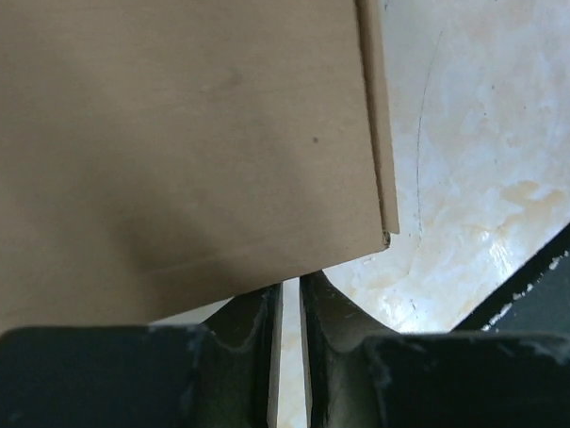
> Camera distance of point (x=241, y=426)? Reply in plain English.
The depth of point (x=241, y=426) is 62 millimetres.
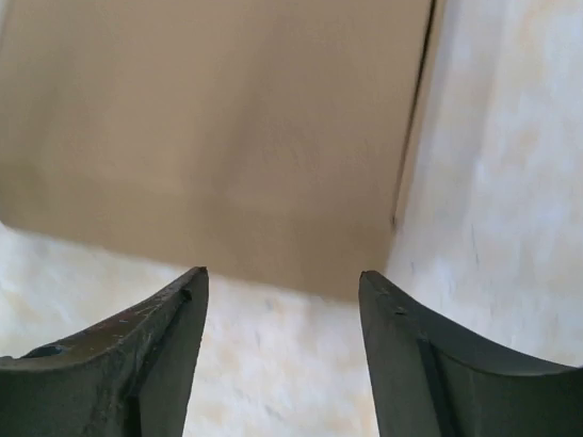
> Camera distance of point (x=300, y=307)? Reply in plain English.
The depth of point (x=300, y=307) is 269 millimetres.
